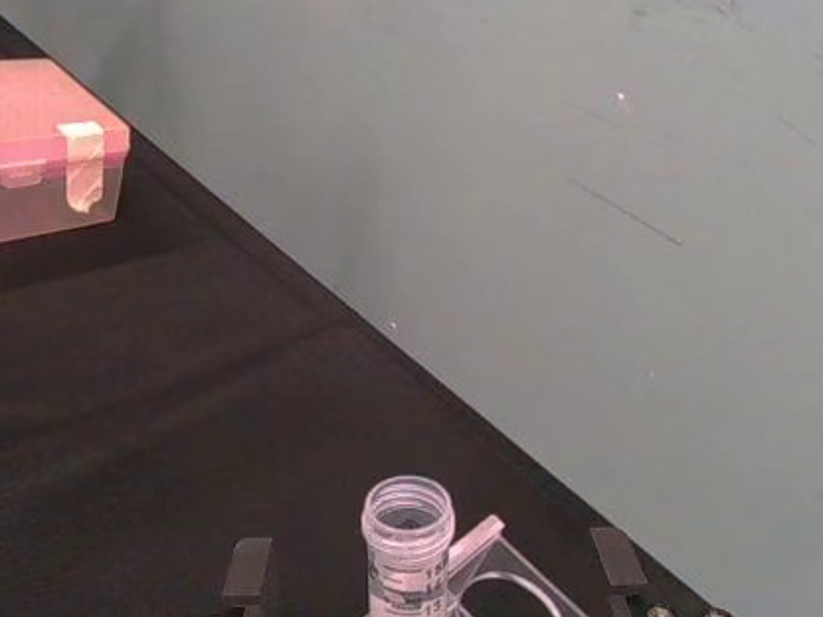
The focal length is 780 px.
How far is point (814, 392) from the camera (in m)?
0.61
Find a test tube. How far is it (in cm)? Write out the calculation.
Pixel: (406, 592)
Endpoints: (368, 597), (448, 597)
Size in the image = 448 - 368 = 80 px
Actual size ~ 1.6 cm
Depth = focal length * actual size / size in the image = 780 * 1.6 / 80 = 15.6 cm
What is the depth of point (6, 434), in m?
0.29
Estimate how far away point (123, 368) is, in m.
0.33
